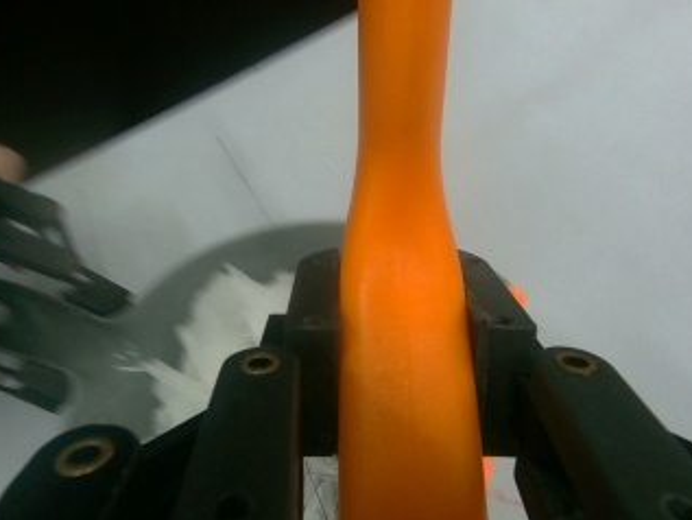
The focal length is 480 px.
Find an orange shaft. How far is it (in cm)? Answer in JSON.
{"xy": [409, 453], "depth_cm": 6.8}
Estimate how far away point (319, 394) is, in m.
0.078
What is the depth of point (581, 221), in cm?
21.5
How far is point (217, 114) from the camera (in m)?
0.312
